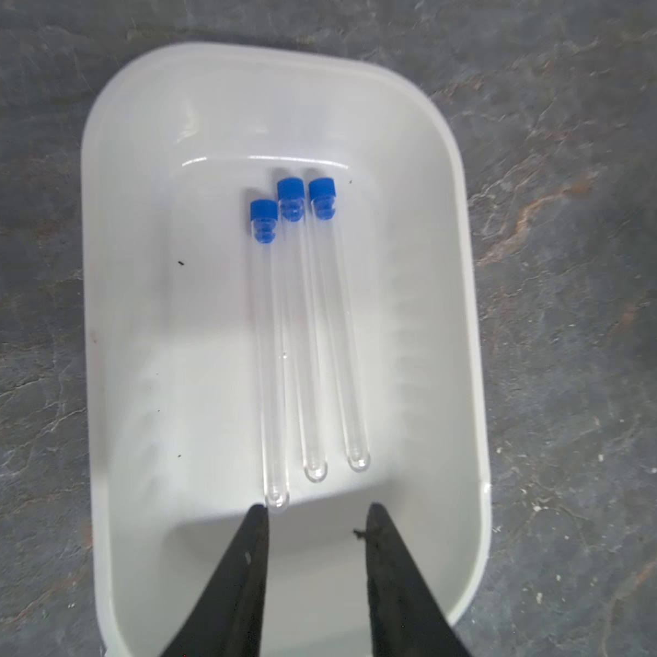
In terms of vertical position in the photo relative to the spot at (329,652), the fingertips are further up.
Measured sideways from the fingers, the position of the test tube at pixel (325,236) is 0.008 metres right.
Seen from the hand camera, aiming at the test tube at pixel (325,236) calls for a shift up.
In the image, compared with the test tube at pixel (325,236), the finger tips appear lower.
